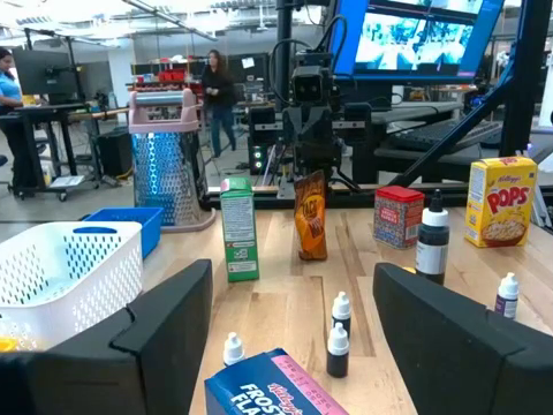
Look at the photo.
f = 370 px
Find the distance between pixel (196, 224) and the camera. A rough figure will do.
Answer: 0.68 m.
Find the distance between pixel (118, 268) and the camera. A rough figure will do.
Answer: 0.40 m.
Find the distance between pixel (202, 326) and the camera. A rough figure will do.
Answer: 0.09 m.
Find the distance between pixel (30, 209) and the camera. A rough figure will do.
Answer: 2.65 m.
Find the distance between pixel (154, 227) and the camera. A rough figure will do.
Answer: 0.60 m.
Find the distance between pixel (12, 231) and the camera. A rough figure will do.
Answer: 2.33 m.
